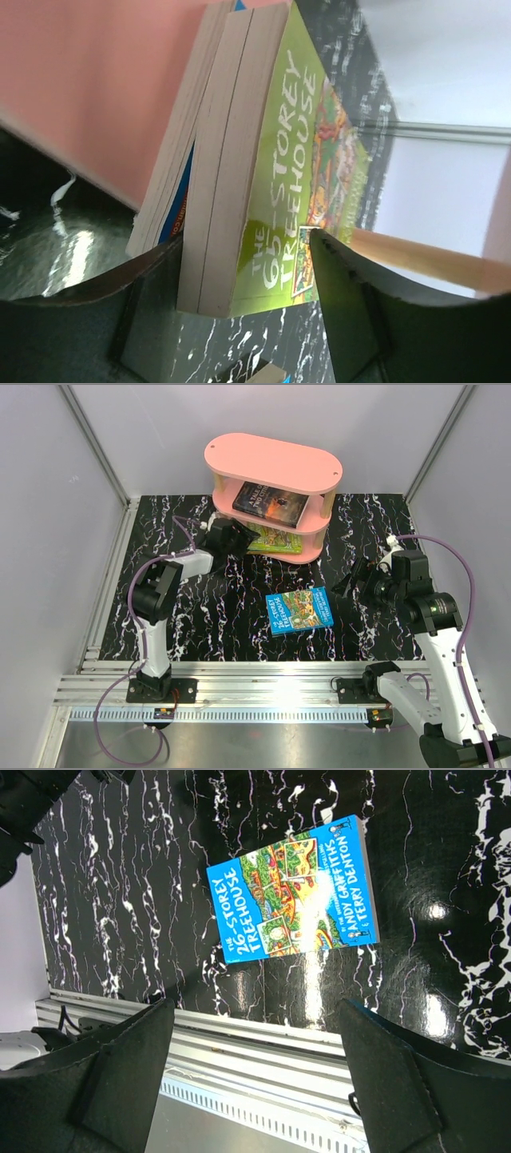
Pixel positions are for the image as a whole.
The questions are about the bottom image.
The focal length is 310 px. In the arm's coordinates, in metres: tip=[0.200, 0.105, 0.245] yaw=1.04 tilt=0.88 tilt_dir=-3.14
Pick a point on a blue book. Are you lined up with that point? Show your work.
Blue book: at (291, 902)
Spot straight below the gripper: (368, 956)
Offset right in the picture ≈ -0.082 m
Offset up in the picture ≈ 0.061 m
Picture right, in the arm's axes = (cos(yaw), sin(yaw)) = (cos(1.04), sin(1.04)) = (0.506, 0.862)
Picture up, in the arm's axes = (-sin(yaw), cos(yaw)) = (-0.862, 0.506)
Move = offset right * picture right + offset up * picture up = -0.082 * (0.506, 0.862) + 0.061 * (-0.862, 0.506) = (-0.094, -0.040) m
Target = tip + move = (0.200, 0.105) + (-0.094, -0.040) = (0.106, 0.065) m
Length of the move = sqrt((-0.094)^2 + (-0.040)^2) = 0.102 m
Lined up (within 0.02 m)? 0.102 >= 0.02, so no
